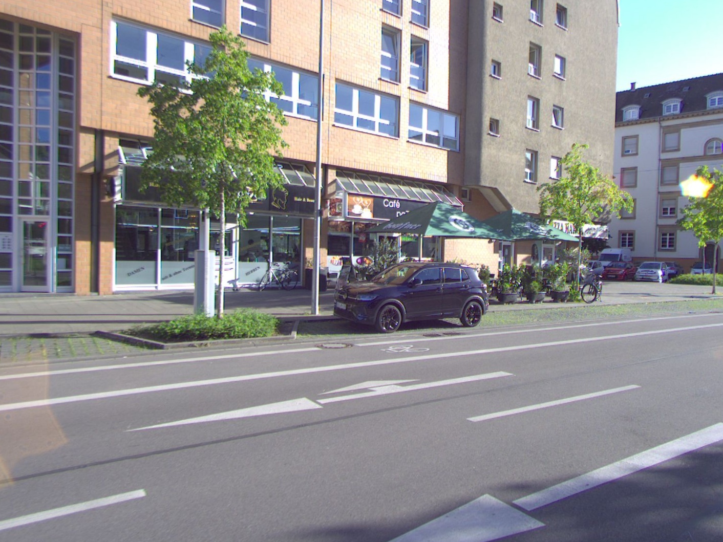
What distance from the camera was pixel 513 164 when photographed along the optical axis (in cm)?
2539

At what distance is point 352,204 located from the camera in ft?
64.7

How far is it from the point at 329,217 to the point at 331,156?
7.65ft

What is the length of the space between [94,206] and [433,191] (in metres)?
13.6

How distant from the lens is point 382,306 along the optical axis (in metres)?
11.6

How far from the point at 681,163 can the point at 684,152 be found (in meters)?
1.07

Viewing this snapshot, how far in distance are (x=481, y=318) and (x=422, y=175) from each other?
1032 cm

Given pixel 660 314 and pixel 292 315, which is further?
pixel 660 314

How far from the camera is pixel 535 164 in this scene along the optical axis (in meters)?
26.8

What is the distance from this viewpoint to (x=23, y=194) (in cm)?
1668

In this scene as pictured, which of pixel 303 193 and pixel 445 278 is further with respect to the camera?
pixel 303 193

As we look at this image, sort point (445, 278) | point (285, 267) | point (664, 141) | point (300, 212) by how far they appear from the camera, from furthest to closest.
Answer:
point (664, 141)
point (285, 267)
point (300, 212)
point (445, 278)

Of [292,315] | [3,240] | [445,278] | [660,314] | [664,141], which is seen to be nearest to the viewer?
[292,315]

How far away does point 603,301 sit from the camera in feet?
61.8

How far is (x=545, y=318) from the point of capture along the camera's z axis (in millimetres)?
14361

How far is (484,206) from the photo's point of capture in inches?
1030

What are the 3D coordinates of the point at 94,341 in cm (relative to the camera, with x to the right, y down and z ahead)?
(-488, 124, 961)

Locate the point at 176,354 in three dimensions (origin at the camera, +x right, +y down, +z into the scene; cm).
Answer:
(-313, 137, 885)

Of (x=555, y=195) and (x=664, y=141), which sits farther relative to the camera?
(x=664, y=141)

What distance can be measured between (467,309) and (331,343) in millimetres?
4482

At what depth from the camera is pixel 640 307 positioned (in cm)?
1769

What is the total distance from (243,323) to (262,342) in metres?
0.66

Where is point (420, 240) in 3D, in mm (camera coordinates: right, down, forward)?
(2836, -1392, 23933)
